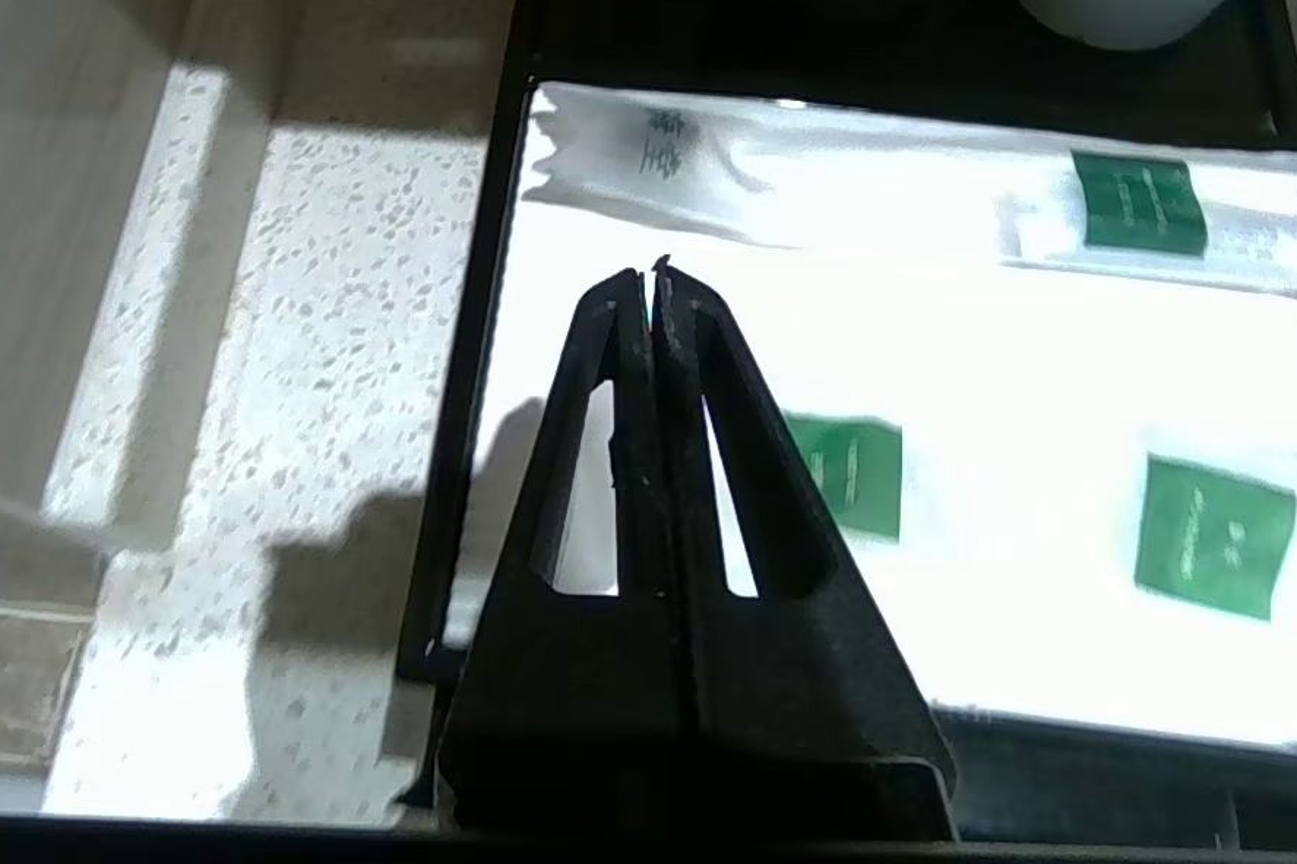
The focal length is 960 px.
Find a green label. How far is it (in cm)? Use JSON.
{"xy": [1136, 189], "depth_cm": 24.2}
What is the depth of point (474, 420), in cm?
24.4
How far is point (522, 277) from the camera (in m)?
0.26
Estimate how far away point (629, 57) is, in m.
0.27
